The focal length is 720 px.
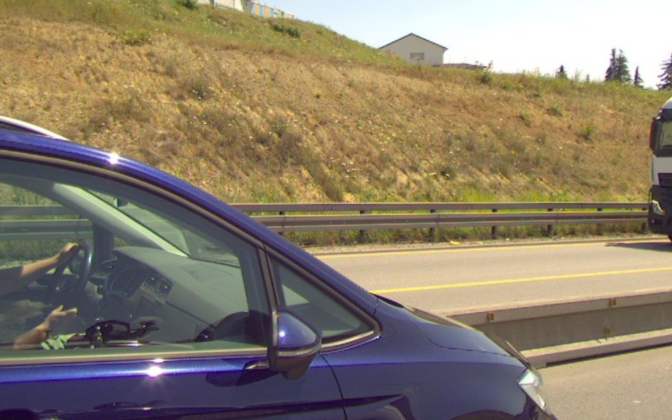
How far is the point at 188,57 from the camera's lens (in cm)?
2370

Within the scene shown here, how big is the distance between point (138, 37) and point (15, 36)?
13.7ft

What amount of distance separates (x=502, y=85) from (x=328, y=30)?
20.0 metres

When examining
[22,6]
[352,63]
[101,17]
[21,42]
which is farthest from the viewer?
[352,63]

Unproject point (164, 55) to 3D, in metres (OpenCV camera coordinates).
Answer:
(-5.65, -4.87, 22.98)

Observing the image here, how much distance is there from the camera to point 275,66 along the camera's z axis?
25683mm

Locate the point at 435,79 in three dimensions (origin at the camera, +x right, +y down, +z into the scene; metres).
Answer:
(4.12, -5.32, 30.69)

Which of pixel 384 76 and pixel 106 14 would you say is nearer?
pixel 106 14

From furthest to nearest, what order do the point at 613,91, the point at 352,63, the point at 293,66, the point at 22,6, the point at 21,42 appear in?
the point at 613,91, the point at 352,63, the point at 293,66, the point at 22,6, the point at 21,42

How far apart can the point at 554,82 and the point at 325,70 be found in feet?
45.7

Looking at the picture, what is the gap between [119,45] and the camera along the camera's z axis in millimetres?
22571

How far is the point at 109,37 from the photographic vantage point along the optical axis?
22541 mm

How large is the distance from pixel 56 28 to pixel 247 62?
6.57 m

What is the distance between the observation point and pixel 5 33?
800 inches

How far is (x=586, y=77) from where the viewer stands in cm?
3821

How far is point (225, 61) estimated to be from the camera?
2445cm

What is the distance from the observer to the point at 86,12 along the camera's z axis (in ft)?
77.1

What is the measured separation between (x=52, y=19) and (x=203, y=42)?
17.4 feet

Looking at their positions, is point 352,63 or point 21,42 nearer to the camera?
point 21,42

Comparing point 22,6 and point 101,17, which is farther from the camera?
point 101,17

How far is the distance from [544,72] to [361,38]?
2649 cm

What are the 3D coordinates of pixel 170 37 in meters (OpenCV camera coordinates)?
(-5.78, -5.74, 24.27)

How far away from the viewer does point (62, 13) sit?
22.9 m
